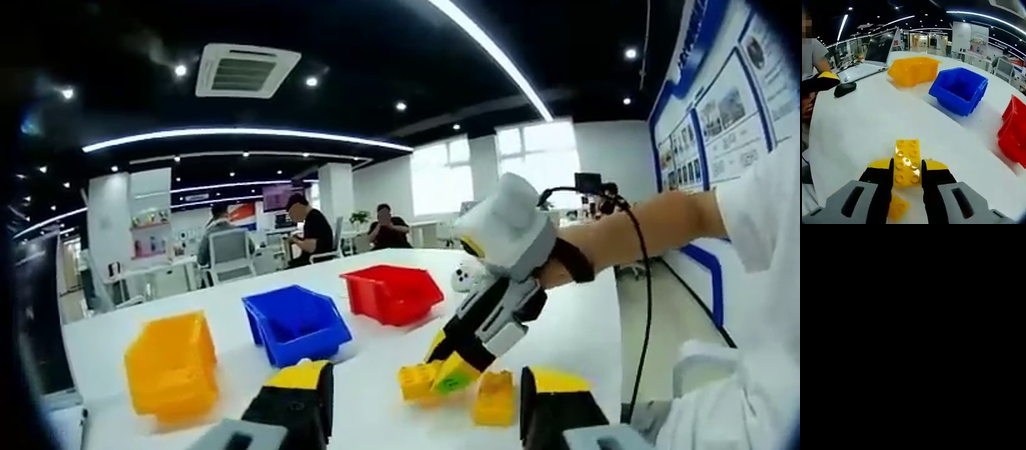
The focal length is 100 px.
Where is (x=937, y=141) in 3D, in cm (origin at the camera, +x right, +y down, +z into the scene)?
(4.2, 5.2, 16.9)

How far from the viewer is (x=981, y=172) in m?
0.113

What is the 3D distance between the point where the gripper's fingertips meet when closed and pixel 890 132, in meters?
0.074

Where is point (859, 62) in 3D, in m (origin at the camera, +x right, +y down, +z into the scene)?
(-0.477, -0.449, 0.701)

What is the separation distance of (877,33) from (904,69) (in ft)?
1.724

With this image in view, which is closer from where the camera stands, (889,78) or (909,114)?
(909,114)

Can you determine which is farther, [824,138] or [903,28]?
[903,28]

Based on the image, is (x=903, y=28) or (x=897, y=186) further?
(x=903, y=28)

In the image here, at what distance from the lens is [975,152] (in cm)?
14.5

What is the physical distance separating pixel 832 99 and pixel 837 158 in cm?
26.2

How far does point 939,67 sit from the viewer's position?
52.9 centimetres

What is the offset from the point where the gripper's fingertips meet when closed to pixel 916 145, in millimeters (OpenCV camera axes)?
(2, -14, -7)

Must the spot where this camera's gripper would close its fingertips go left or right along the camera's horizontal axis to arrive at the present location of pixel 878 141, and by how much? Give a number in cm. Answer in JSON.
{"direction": "left", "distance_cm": 6.7}

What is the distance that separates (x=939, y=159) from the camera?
141 millimetres

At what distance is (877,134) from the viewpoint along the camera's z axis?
0.176 metres

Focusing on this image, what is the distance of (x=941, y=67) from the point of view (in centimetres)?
52.8

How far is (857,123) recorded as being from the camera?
19.5cm

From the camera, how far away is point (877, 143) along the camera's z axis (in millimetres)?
161

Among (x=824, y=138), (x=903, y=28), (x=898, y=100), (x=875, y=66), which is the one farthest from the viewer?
(x=903, y=28)

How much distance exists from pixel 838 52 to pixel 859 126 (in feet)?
3.512

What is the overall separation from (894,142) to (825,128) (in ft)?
0.636

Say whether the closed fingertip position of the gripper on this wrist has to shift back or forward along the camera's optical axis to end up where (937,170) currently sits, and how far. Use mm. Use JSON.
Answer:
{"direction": "back", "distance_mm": 45}

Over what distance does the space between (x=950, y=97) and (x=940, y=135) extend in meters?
0.088

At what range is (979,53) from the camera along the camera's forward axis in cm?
244.9

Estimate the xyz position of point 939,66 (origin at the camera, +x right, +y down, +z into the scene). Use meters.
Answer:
(0.160, -0.279, 0.547)

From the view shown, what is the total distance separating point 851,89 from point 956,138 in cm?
36.1

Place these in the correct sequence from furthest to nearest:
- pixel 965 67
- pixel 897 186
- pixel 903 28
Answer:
pixel 903 28
pixel 965 67
pixel 897 186
